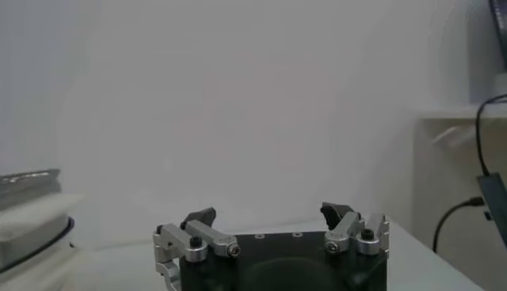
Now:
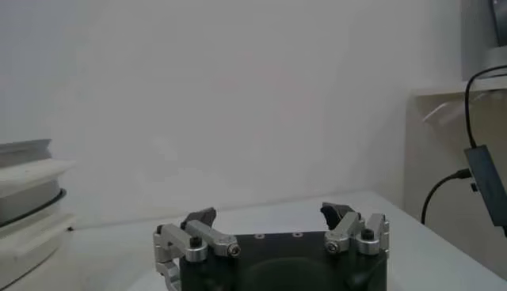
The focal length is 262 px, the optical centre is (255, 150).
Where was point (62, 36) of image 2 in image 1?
[74, 62]
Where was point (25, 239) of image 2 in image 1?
[33, 280]
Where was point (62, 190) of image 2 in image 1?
[70, 221]
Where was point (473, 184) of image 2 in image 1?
[487, 213]
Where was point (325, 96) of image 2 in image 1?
[333, 120]
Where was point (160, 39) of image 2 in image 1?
[169, 64]
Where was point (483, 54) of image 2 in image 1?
[491, 78]
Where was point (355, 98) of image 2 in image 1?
[362, 121]
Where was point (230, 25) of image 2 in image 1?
[237, 51]
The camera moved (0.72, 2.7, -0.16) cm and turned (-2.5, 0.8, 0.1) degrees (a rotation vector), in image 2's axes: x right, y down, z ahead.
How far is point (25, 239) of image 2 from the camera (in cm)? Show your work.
In image 1: (33, 280)
Lens distortion: small
Without the rotation = (33, 280) rotated by (2.5, -0.8, -0.1) degrees = (32, 268)
Parallax in y = 268 - 239 = 29 px
Pixels from centre = 268 - 150 = 118 px
Depth = (focal length × move down - pixels from centre × move ahead) / parallax = (262 × 2.7 - 118 × (-0.16)) / 29 = (707.4 - (-18.88)) / 29 = 726.28 / 29 = 25.0 cm
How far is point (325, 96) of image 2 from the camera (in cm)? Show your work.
In image 1: (333, 120)
Lens distortion: small
Without the rotation = (333, 120) rotated by (2.5, -0.8, -0.1) degrees = (329, 108)
Parallax in y = 108 - 96 = 12 px
Pixels from centre = 108 - 150 = -42 px
Depth = (focal length × move down - pixels from centre × move ahead) / parallax = (262 × 2.7 - (-42) × (-0.16)) / 12 = (707.4 - 6.72) / 12 = 700.68 / 12 = 58.4 cm
